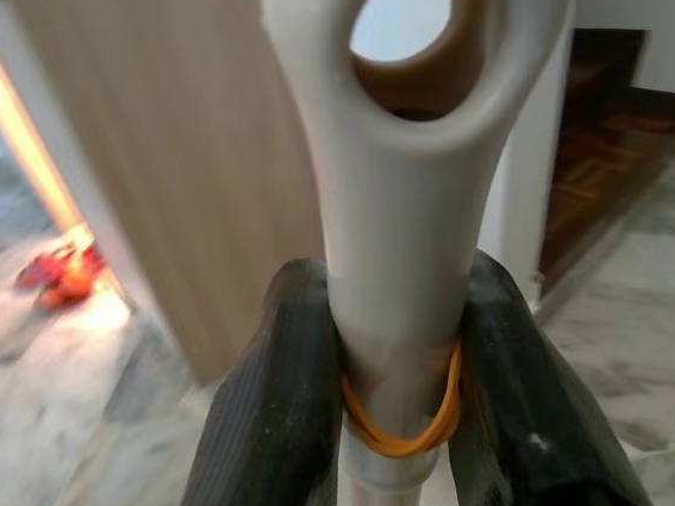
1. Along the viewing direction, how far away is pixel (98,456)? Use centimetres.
about 101.9 cm
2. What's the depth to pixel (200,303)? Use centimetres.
about 101.7 cm
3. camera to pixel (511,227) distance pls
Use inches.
about 32.8 in
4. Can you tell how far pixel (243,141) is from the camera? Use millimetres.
about 927 mm
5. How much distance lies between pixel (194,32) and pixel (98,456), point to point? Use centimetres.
about 85.3 cm
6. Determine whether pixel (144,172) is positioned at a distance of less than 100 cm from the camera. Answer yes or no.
yes
